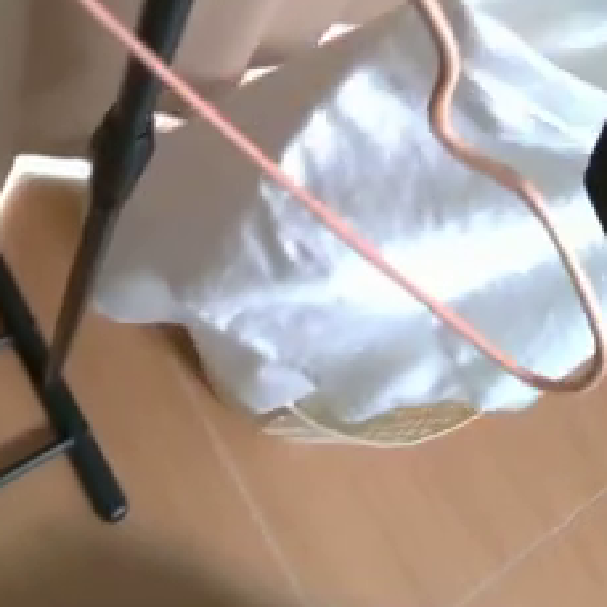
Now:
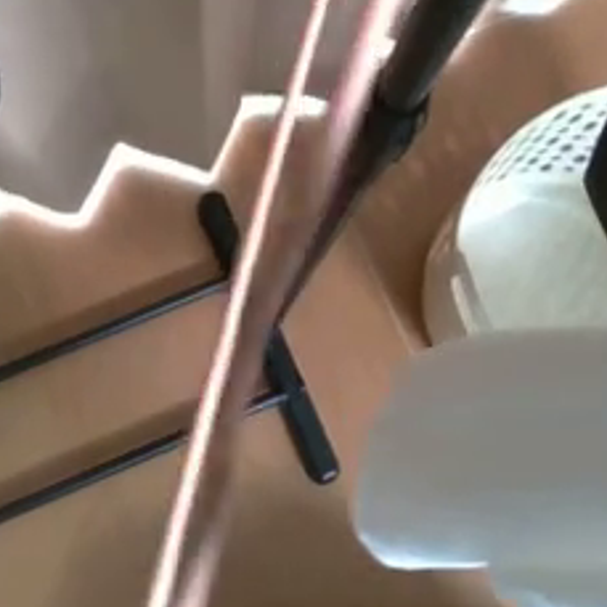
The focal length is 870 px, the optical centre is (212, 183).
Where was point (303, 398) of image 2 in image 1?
[89, 442]
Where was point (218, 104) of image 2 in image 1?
out of view
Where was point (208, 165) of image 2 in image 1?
out of view
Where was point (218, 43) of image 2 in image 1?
out of view
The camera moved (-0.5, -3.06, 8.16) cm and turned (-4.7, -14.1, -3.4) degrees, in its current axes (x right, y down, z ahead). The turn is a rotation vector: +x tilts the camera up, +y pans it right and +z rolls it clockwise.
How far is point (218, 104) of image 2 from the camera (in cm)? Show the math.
Same point in image 1: out of view, so can't triangulate
Depth by eye ≈ 108.5 cm
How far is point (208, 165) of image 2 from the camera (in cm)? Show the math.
Same point in image 1: out of view, so can't triangulate
Depth by eye ≈ 122.7 cm
